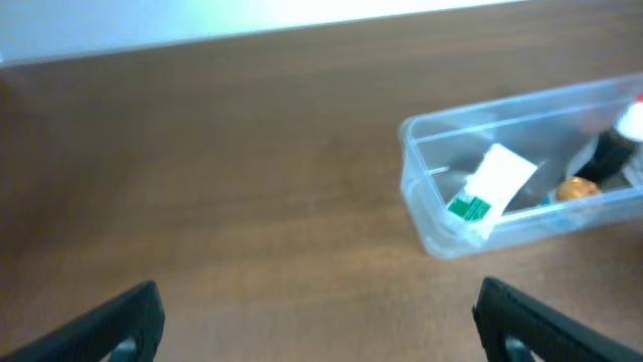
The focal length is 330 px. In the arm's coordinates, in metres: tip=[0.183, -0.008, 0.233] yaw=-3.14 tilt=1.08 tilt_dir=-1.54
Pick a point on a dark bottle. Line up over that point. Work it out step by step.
Dark bottle: pixel (621, 139)
Going straight down, the gripper lands: below the image
Gap right in the image ≈ 0.300 m
Gap up in the image ≈ 0.206 m
Image right, in the arm's axes = (cos(yaw), sin(yaw)) = (cos(-3.14), sin(-3.14)) = (-1.000, -0.002)
Image up, in the arm's axes = (-sin(yaw), cos(yaw)) = (0.002, -1.000)
Move = gap right × image right + gap up × image up = 0.300 × (-1.000, -0.002) + 0.206 × (0.002, -1.000) = (-0.300, -0.207) m
Target = tip + move = (0.183, -0.008) + (-0.300, -0.207) = (-0.117, -0.215) m
Length of the move = √((-0.300)² + (-0.207)²) = 0.364 m
Already lined up (within 0.02 m)? 0.364 ≥ 0.02, so no
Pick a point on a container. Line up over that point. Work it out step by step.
Container: pixel (546, 124)
Going straight down, the gripper lands: below the image
Gap right in the image ≈ 0.257 m
Gap up in the image ≈ 0.257 m
Image right, in the arm's axes = (cos(yaw), sin(yaw)) = (cos(-3.14), sin(-3.14)) = (-1.000, -0.002)
Image up, in the arm's axes = (-sin(yaw), cos(yaw)) = (0.002, -1.000)
Move = gap right × image right + gap up × image up = 0.257 × (-1.000, -0.002) + 0.257 × (0.002, -1.000) = (-0.256, -0.258) m
Target = tip + move = (0.183, -0.008) + (-0.256, -0.258) = (-0.073, -0.266) m
Length of the move = √((-0.256)² + (-0.258)²) = 0.363 m
Already lined up (within 0.02 m)? 0.363 ≥ 0.02, so no
